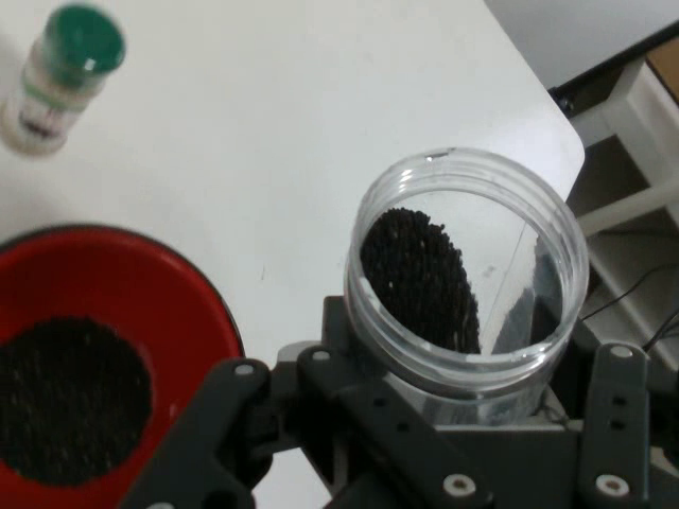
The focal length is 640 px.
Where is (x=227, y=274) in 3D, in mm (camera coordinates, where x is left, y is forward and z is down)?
(77, 437, 14)

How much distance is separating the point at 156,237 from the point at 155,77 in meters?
0.116

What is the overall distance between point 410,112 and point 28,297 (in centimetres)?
38.4

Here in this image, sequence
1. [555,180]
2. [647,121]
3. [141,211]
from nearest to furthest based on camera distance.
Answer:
[141,211]
[555,180]
[647,121]

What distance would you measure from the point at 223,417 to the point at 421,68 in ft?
1.829

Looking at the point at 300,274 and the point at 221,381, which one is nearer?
the point at 221,381

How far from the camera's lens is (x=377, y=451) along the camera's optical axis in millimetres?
107

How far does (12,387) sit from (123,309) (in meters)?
0.067

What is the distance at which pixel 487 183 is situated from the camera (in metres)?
0.191

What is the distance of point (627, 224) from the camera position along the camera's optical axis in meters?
1.250

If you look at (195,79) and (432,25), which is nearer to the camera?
(195,79)

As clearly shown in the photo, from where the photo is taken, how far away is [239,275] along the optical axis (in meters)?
0.442

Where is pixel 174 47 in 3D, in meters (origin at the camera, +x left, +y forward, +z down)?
(0.118, 0.462, -0.148)

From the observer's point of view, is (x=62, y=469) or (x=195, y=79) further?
(x=195, y=79)

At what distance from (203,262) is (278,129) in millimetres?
132

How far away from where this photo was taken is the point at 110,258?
13.34 inches

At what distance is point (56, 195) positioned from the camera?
0.384 metres

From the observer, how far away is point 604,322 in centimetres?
147.1

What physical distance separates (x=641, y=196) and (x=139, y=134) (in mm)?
972

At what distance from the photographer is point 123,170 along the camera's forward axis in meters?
0.413

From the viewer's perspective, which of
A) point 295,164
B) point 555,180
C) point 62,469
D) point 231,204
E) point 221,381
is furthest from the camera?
point 555,180

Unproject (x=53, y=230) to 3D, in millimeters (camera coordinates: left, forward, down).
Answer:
(140, 317, -11)

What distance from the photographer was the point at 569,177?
2.406 ft
